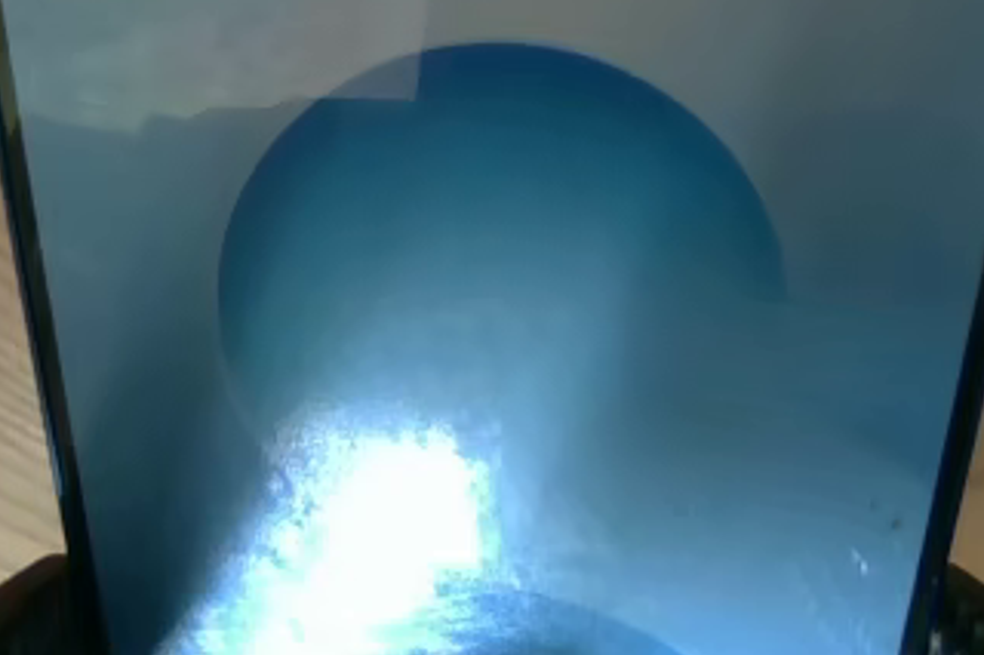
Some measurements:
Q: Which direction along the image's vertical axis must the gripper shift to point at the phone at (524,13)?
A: Up
